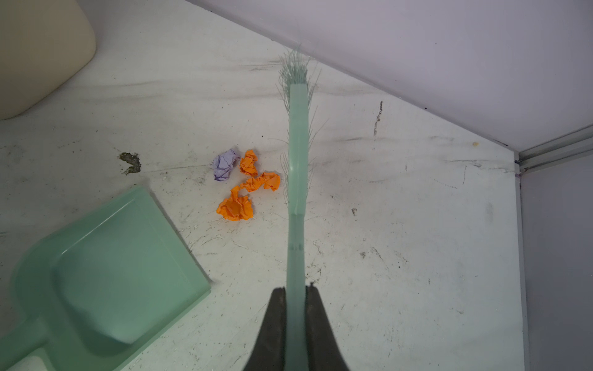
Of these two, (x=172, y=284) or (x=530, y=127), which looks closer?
(x=172, y=284)

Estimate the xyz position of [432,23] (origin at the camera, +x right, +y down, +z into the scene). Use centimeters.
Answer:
(20.1, -20.8, 29.8)

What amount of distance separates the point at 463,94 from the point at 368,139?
0.196m

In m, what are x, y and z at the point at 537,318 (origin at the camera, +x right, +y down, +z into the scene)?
(0.407, 0.217, 0.346)

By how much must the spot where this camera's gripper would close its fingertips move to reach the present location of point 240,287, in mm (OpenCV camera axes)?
(-60, 69, 153)

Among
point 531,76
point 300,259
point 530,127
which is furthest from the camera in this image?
point 530,127

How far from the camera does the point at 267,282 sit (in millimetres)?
254

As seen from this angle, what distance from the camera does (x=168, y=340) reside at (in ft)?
0.721

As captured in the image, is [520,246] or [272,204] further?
[520,246]

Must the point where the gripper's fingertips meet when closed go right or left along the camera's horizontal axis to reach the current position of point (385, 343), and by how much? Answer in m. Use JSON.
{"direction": "right", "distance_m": 0.116}

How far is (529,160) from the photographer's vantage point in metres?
0.411

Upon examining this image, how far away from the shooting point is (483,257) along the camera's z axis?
0.319 metres

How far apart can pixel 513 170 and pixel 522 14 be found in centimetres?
24.5

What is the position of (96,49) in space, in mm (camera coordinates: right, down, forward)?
(-282, -173, 299)

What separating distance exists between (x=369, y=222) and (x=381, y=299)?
3.68 inches

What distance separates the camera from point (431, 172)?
1.137ft

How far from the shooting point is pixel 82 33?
0.875 ft

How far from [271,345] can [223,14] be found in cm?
46.9

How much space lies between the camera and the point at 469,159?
0.370 meters

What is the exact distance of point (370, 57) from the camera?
0.368 meters

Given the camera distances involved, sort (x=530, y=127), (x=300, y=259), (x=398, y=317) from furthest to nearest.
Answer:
(x=530, y=127), (x=398, y=317), (x=300, y=259)

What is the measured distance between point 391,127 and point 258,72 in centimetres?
23.8

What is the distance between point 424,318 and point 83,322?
1.292 ft

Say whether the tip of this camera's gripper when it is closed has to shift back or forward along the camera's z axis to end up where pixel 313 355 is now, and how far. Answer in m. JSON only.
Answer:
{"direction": "back", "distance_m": 0.034}

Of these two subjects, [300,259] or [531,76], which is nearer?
[300,259]

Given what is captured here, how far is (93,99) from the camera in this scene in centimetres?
27.8

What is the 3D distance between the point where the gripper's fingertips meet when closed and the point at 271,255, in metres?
0.175
